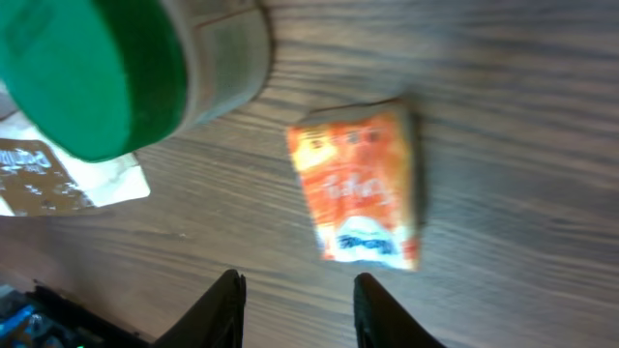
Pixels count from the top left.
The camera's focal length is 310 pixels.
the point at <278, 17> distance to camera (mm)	146
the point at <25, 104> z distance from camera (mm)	111
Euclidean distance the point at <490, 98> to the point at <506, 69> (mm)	12
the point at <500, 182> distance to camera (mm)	137
